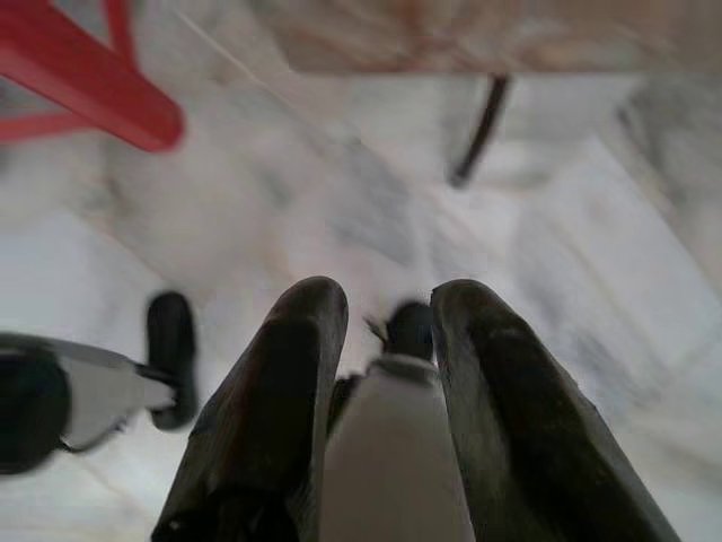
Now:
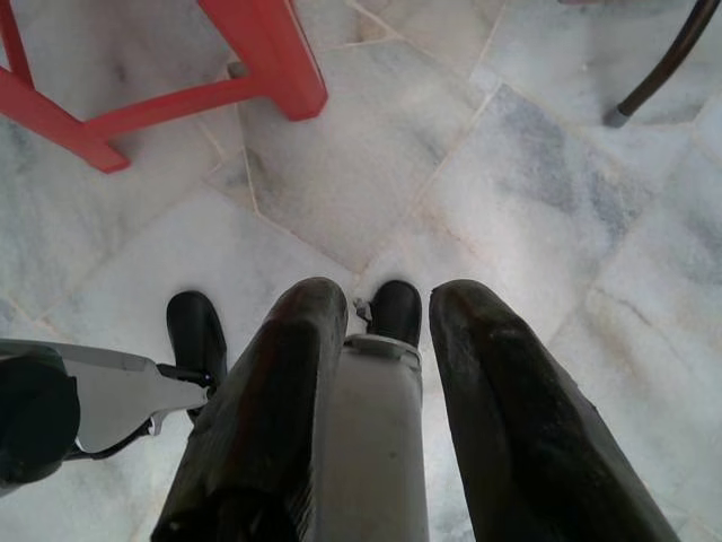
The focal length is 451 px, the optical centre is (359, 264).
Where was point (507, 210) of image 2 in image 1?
[346, 259]
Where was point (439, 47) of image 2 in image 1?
[295, 96]
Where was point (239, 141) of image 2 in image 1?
[100, 168]
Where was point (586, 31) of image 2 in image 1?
[438, 91]
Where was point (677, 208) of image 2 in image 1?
[515, 273]
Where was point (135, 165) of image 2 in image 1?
[2, 181]
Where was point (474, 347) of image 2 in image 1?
on the gripper
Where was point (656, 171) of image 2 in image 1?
[497, 234]
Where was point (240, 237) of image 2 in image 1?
[92, 259]
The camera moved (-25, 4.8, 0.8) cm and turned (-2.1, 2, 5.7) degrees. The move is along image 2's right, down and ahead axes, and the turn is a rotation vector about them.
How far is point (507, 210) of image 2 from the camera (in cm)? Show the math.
Match in image 1: (346, 259)
Lens distortion: small
Corrected for the turn = (346, 259) rotated by (2.1, -2, -5.7) degrees = (329, 245)
Parallax in x = 329 - 507 = -178 px
Pixels from centre = 329 - 359 = -30 px
Depth = (focal length * move right - pixels from centre * move ahead) / parallax = (451 * (-25) - (-30) * 0.8) / (-178) = (-11275 - (-24)) / (-178) = -11251 / (-178) = 63.2 cm
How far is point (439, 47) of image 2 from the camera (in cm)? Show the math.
Match in image 1: (295, 96)
Lens distortion: small
Corrected for the turn = (295, 96) rotated by (2.1, -2, -5.7) degrees = (260, 84)
Parallax in x = 260 - 439 = -179 px
Pixels from centre = 260 - 359 = -99 px
Depth = (focal length * move right - pixels from centre * move ahead) / parallax = (451 * (-25) - (-99) * 0.8) / (-179) = (-11275 - (-79.2)) / (-179) = -11195.8 / (-179) = 62.5 cm
